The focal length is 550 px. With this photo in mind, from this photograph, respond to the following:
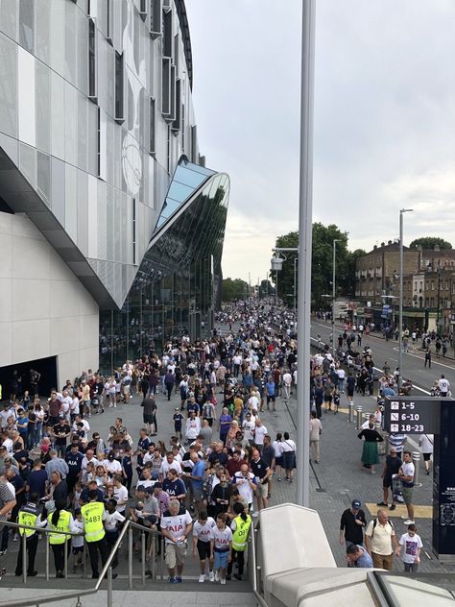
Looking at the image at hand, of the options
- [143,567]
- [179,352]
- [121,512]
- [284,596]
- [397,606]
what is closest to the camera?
[397,606]

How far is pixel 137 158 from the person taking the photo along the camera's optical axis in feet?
95.4

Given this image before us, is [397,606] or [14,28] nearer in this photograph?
[397,606]

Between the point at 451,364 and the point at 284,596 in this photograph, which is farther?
the point at 451,364

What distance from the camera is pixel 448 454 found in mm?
9852

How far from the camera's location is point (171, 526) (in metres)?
8.29

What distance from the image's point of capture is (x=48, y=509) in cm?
888

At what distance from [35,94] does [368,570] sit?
18.1 metres

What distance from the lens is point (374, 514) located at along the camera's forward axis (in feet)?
36.8

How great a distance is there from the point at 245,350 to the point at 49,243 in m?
13.3

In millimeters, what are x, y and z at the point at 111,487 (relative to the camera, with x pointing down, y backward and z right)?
(3014, -9078, -1897)

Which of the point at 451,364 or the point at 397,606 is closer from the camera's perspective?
the point at 397,606

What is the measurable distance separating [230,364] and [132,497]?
17.1 metres

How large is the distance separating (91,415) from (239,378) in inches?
355

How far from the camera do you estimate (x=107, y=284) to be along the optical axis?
80.2 ft

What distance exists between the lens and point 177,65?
1540 inches

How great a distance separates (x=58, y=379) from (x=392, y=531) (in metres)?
16.7

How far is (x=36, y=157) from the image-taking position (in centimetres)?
1817

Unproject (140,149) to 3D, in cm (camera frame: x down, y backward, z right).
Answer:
(-825, -2964, -465)

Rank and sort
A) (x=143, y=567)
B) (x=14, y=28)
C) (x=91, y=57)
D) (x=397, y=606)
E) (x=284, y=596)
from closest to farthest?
(x=397, y=606) → (x=284, y=596) → (x=143, y=567) → (x=14, y=28) → (x=91, y=57)

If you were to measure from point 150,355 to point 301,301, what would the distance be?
21.2m

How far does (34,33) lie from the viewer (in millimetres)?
17875

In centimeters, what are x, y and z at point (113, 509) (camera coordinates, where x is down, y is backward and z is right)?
(315, -848, -174)
